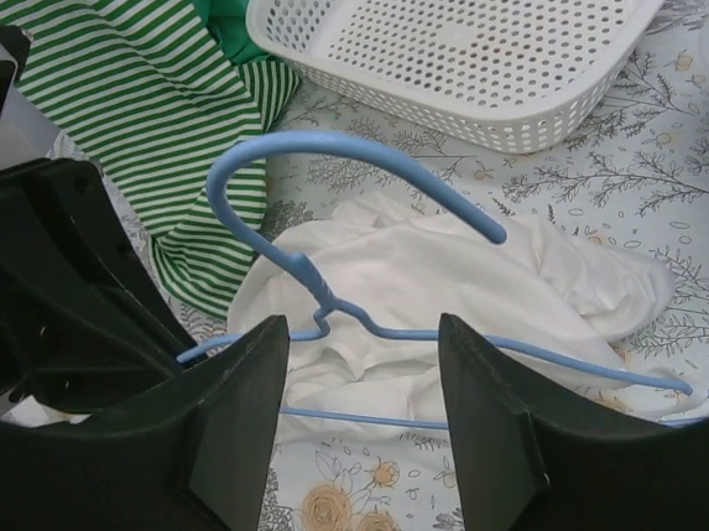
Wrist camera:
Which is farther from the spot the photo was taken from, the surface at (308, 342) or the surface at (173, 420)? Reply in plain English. Looks like the surface at (308, 342).
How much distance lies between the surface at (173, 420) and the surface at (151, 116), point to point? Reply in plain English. It's about 452 millimeters.
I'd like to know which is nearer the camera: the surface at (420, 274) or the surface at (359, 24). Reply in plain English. That's the surface at (420, 274).
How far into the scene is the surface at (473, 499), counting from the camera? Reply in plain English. 99 millimeters, roughly.
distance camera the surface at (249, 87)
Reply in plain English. Looks like 486 millimeters.
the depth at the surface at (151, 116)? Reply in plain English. Roughly 459 millimeters.
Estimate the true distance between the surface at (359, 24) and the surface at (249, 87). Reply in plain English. Around 142 millimeters, point to point.
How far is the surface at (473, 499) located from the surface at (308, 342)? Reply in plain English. They're about 318 millimeters apart.
